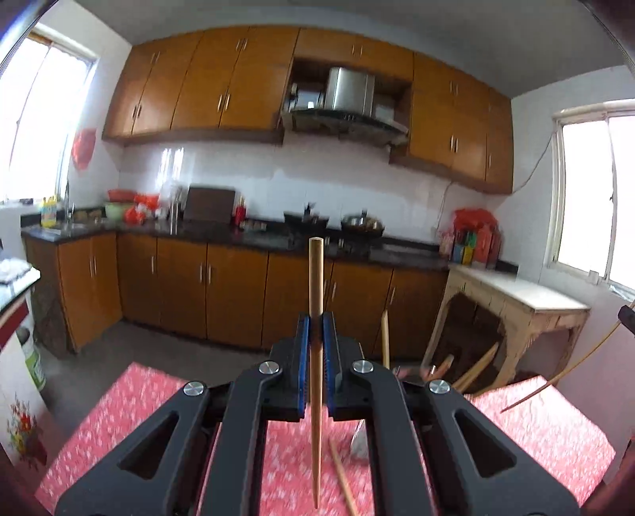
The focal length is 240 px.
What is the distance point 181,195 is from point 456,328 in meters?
2.284

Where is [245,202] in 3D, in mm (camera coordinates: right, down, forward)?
(-574, -449, 1882)

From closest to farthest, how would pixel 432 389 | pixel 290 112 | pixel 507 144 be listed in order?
pixel 432 389
pixel 290 112
pixel 507 144

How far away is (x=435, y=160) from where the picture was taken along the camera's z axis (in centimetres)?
153.3

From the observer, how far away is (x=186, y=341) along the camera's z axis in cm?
147.3

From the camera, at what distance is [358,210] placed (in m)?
1.947

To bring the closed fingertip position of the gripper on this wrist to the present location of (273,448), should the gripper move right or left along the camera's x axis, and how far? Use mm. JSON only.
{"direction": "left", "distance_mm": 73}

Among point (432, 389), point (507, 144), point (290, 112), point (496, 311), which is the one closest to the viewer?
point (432, 389)

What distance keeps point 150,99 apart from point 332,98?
1443mm

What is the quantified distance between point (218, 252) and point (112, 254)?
86.1 cm

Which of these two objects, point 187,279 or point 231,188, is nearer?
point 187,279

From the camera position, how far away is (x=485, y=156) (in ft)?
5.050

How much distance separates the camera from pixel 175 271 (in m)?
1.381

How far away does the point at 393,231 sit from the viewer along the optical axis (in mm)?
1998

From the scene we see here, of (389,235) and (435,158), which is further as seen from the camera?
(389,235)

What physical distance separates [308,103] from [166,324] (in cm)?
202.5

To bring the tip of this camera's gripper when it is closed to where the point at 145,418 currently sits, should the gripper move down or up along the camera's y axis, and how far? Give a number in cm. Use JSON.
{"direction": "down", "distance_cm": 25.4}

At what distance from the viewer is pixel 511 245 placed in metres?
1.633

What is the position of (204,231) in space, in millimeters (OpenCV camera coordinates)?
(-755, -177, 1522)

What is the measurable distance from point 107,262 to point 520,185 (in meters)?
3.287

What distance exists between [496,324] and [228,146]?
8.151ft

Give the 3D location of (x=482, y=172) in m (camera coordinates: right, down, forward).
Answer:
(1.342, -0.697, 1.567)

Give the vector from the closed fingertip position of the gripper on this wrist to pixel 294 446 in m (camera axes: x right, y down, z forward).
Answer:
(-0.039, 0.291, 0.199)

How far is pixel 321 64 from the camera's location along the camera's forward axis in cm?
139.0

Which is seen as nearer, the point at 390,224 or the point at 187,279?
the point at 187,279

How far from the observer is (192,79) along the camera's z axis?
50.74 inches

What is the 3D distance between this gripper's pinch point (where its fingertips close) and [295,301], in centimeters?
136.7
